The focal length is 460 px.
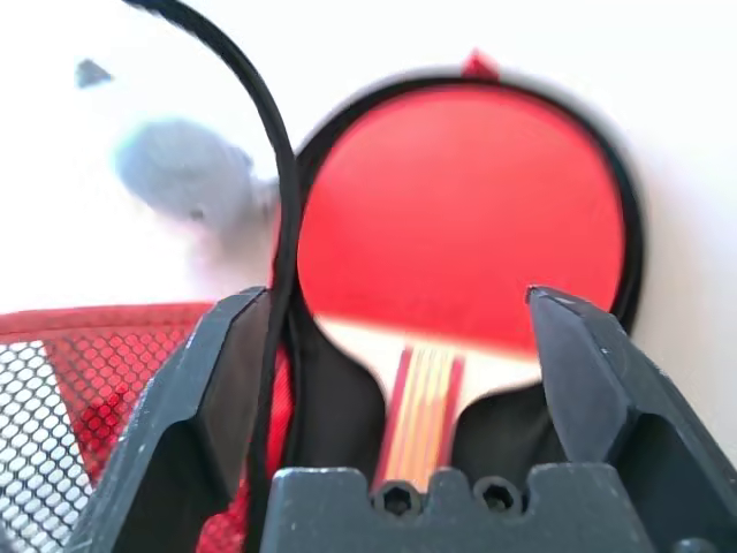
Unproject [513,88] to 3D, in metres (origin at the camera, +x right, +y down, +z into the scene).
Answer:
(0.086, -0.107, 0.256)

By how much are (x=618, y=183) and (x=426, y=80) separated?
12.1 centimetres

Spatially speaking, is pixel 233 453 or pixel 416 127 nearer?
pixel 233 453

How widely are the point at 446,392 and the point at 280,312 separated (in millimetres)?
78

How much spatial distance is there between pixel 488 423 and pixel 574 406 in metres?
0.083

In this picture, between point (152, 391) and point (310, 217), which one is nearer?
point (152, 391)

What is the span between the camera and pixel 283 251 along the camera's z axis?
21.1 cm

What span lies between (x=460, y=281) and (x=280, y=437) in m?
0.101

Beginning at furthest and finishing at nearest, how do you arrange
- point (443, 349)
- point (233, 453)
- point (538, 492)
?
point (443, 349) > point (233, 453) > point (538, 492)

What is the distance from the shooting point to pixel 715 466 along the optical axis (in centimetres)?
6.6

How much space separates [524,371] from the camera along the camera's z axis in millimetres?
181

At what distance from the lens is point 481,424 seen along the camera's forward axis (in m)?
0.173

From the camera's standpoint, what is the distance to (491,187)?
0.224m

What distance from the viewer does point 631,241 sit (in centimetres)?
20.6

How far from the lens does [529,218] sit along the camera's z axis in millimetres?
213

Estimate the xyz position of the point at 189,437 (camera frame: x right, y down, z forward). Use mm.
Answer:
(-29, 27, 77)

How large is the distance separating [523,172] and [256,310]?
6.57 inches

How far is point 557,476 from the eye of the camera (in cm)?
6.3

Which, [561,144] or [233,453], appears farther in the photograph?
[561,144]

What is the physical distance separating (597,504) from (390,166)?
7.91 inches

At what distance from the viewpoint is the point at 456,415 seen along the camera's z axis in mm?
176

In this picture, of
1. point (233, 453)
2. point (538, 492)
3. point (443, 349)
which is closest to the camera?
point (538, 492)

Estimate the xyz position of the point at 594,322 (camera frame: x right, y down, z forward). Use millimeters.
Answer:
(49, 10, 96)
